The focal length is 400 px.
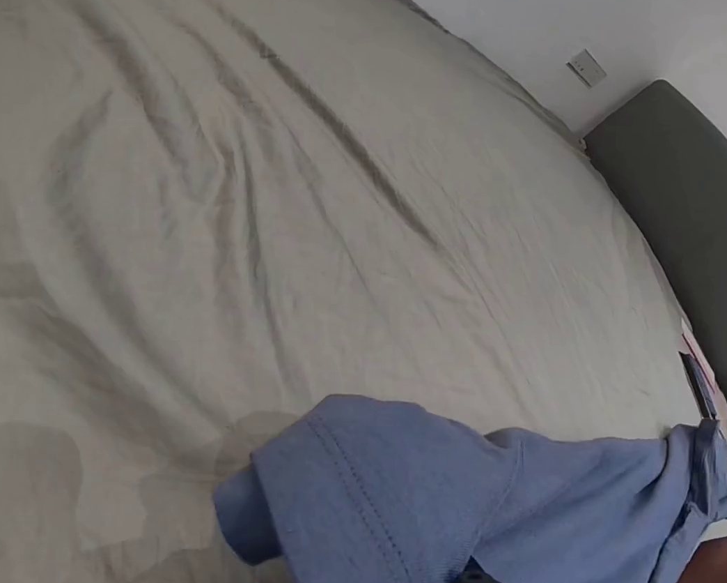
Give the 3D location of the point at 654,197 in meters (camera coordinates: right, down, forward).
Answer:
(1.008, -0.398, 1.152)

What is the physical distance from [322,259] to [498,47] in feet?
4.620

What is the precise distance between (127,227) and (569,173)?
924 mm

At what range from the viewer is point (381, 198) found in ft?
0.926

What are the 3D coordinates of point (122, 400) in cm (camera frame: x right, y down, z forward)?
(-8.6, 3.3, 12.1)

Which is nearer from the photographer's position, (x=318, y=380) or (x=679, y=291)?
(x=318, y=380)

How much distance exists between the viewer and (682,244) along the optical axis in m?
1.032

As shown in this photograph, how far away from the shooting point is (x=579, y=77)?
1300 millimetres

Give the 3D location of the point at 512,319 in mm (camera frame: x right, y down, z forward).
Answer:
(114, 19, 290)

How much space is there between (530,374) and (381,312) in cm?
12.9

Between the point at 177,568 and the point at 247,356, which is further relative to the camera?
the point at 247,356

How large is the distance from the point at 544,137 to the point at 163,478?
1.033 m

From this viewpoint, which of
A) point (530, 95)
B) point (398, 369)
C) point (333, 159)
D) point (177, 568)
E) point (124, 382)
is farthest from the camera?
point (530, 95)

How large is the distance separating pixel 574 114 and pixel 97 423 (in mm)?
1828

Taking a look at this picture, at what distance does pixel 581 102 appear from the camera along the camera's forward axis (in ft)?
4.570

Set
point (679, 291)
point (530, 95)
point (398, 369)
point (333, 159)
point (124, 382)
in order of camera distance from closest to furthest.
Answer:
point (124, 382) → point (398, 369) → point (333, 159) → point (679, 291) → point (530, 95)

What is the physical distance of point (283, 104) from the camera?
0.289 meters

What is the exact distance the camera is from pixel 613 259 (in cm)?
64.4

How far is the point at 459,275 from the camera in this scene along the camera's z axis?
0.919 ft

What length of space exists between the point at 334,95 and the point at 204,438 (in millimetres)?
320

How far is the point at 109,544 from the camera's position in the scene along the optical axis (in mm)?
92

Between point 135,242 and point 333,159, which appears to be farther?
point 333,159

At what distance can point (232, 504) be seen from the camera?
100mm
